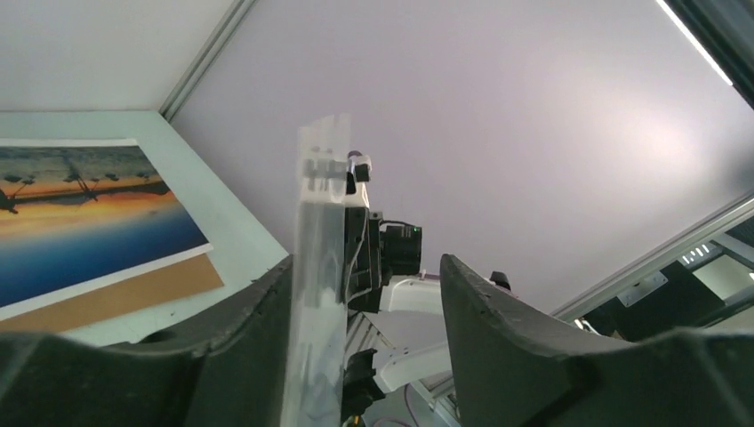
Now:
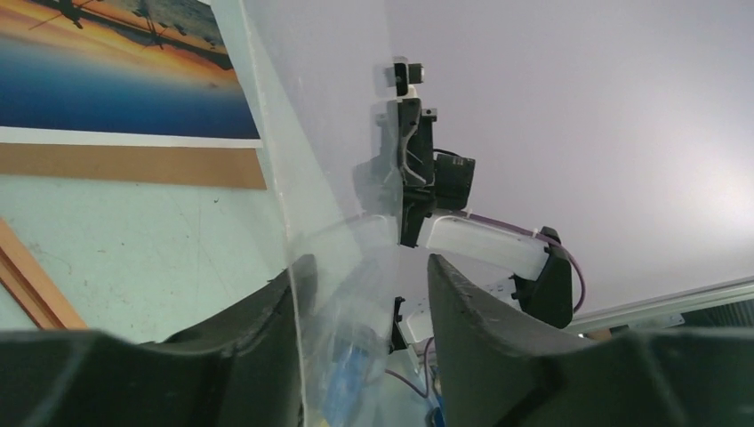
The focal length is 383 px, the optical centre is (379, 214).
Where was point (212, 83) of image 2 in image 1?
[151, 211]
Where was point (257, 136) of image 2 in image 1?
[205, 241]
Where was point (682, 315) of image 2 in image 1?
[662, 272]
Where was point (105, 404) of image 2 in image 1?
on the gripper
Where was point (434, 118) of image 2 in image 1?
moved
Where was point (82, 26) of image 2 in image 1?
[17, 211]
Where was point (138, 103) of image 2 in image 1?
[80, 256]
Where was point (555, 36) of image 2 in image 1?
[437, 67]
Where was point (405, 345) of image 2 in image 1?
[383, 394]
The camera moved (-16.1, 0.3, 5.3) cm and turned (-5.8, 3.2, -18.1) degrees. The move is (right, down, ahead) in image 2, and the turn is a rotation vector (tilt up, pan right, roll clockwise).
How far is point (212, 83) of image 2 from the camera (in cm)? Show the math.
Same point in image 1: (151, 211)
Lens distortion: small
Without the rotation = (151, 211) rotated by (5.8, -3.2, 18.1) degrees = (137, 94)
Disparity in x = 137 - 212 = -75 px
Pixels from centre = 137 - 379 = -242 px
Depth = (focal length × move right - pixels from centre × move ahead) / disparity = (383 × (-16.1) - (-242) × 5.3) / (-75) = (-6166.3 - (-1282.6)) / (-75) = -4883.7 / (-75) = 65.1 cm
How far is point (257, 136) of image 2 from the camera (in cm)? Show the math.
Same point in image 1: (205, 241)
Lens distortion: small
Without the rotation = (205, 241) rotated by (5.8, -3.2, 18.1) degrees = (184, 142)
Disparity in x = 184 - 257 = -73 px
Pixels from centre = 184 - 379 = -195 px
Depth = (focal length × move right - pixels from centre × move ahead) / disparity = (383 × (-16.1) - (-195) × 5.3) / (-73) = (-6166.3 - (-1033.5)) / (-73) = -5132.8 / (-73) = 70.3 cm
